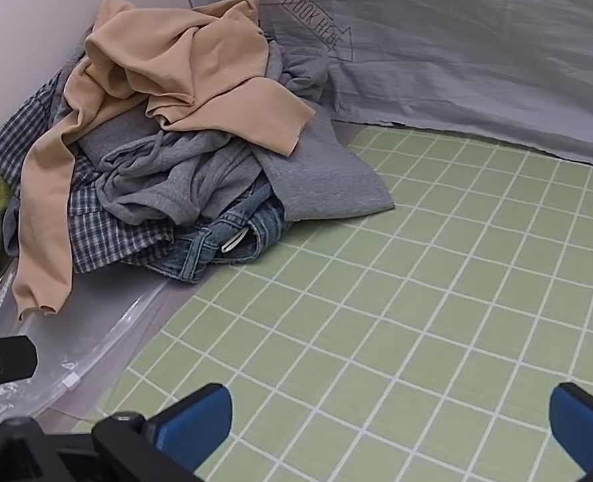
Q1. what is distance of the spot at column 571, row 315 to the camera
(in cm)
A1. About 33.7 centimeters

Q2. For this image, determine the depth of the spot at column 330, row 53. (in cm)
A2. About 67.6 centimeters

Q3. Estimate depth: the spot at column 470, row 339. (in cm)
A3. About 34.9 centimeters

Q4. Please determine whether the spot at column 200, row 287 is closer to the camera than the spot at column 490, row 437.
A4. No

